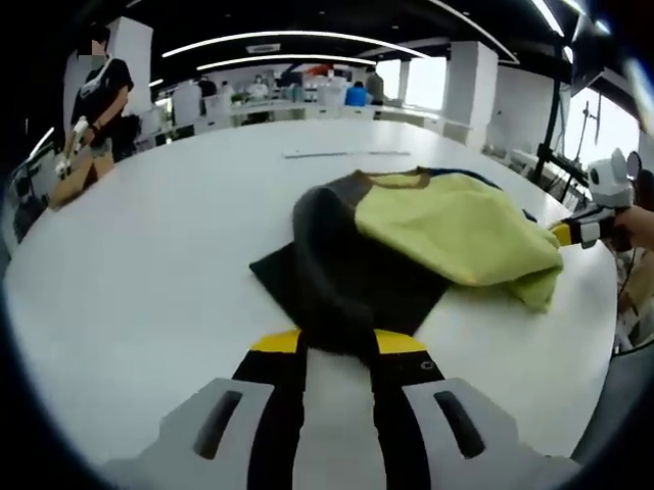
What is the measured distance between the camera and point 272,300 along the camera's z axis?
14.2 centimetres

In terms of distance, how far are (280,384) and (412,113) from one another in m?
3.005

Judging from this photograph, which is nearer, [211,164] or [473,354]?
[473,354]

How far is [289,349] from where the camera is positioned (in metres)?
0.089

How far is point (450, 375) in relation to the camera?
0.327 ft

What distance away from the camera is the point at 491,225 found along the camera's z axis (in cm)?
16.2

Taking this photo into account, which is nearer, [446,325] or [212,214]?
[446,325]

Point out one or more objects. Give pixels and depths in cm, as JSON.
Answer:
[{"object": "dark template", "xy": [307, 281], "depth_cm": 14.8}, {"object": "white table", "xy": [153, 265], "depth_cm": 15.5}]

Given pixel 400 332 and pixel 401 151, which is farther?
pixel 401 151

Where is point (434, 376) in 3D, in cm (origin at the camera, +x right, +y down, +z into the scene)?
(3.7, 5.1, 6.4)

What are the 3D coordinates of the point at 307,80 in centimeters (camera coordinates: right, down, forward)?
(-78.9, -438.0, 465.4)

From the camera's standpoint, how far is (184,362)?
9.4 cm

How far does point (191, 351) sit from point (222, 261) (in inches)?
3.34

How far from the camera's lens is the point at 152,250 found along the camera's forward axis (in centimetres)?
17.0

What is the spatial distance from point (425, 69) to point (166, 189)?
5791mm

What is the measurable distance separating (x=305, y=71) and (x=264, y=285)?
641.6cm

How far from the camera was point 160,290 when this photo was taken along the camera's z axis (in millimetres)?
135

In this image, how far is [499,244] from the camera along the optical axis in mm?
149
